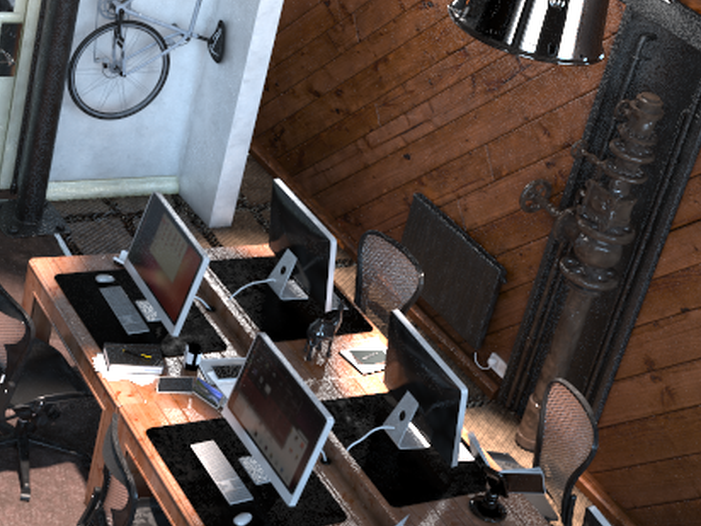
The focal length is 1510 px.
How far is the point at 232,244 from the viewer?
1061 cm

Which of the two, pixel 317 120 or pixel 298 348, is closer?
pixel 298 348

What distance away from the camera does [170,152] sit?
10.9 metres

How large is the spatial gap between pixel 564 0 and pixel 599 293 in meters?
4.99

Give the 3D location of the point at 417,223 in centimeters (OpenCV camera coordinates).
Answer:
(45, -26, 1012)

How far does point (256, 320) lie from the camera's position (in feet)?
27.4

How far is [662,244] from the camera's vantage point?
8.36 meters

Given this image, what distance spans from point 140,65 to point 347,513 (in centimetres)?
409

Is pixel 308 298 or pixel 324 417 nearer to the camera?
pixel 324 417

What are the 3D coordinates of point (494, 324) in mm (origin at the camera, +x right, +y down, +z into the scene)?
(920, 389, 9668)

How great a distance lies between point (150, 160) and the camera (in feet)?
35.7

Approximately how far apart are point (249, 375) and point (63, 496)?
1356 millimetres

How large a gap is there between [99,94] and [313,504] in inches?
168

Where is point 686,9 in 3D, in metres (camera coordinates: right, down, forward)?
(1.81, -1.36, 8.00)

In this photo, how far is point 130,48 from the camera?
10.3 m

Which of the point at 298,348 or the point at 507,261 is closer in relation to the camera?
the point at 298,348

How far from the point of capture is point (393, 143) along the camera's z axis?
410 inches

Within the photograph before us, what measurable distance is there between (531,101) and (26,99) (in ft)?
11.2

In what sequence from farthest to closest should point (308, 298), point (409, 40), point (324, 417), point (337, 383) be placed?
1. point (409, 40)
2. point (308, 298)
3. point (337, 383)
4. point (324, 417)

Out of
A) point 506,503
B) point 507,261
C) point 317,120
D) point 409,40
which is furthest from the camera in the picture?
point 317,120

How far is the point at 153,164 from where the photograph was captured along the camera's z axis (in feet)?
35.8

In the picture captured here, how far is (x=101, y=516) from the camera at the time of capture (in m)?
6.83

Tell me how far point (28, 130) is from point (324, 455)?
13.4ft
